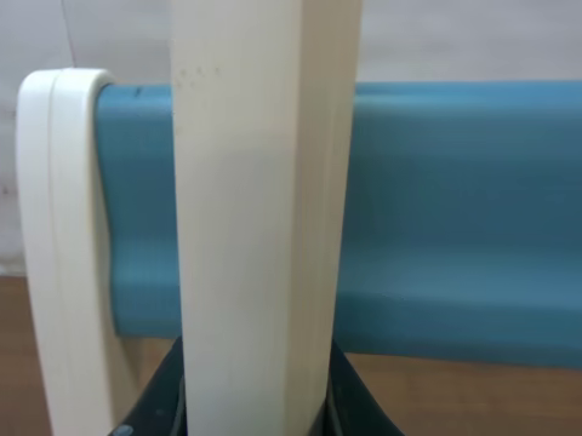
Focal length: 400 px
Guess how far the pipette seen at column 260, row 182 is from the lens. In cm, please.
5.5 cm

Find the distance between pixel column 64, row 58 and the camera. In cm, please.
34.7 cm

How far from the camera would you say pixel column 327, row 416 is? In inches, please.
2.9 in

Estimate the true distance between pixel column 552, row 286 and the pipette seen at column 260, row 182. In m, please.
0.083 m

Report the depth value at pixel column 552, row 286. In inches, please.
4.0 in

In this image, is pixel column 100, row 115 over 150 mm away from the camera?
no

